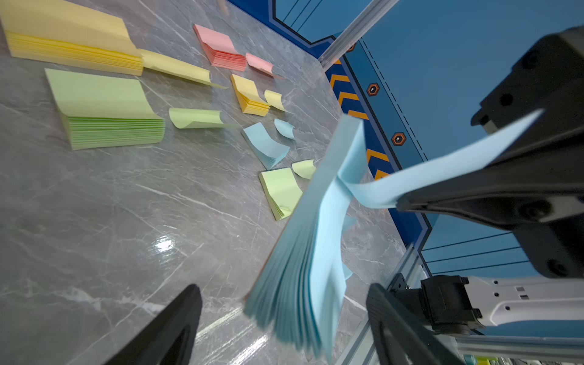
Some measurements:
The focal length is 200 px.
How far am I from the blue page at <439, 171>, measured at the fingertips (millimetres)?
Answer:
87 millimetres
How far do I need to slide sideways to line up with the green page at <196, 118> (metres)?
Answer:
left by 0.122 metres
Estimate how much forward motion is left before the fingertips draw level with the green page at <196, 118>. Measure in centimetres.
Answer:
22.2 centimetres
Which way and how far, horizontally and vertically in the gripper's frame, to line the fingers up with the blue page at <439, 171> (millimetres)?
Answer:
right by 68 millimetres, then up by 51 millimetres
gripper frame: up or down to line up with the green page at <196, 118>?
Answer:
up
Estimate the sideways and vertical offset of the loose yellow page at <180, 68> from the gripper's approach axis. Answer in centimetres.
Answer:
left by 15.2 centimetres, then up by 8.9 centimetres
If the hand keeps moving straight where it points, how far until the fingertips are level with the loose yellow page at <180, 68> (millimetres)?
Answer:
271 millimetres
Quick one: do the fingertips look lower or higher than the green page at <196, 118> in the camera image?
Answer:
lower
